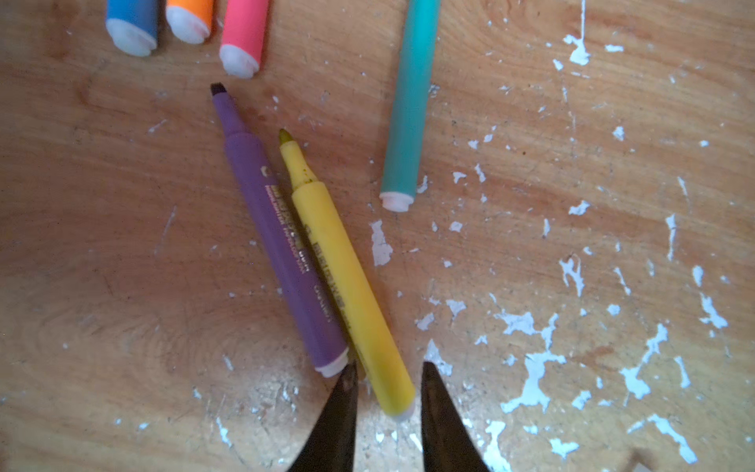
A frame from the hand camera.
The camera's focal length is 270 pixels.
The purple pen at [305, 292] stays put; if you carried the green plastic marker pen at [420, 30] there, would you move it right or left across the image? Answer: left
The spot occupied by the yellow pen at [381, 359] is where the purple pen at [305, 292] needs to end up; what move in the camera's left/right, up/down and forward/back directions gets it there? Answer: right by 3.1 cm, then down by 2.5 cm, then back by 0.2 cm
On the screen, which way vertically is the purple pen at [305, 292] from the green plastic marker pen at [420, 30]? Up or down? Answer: down
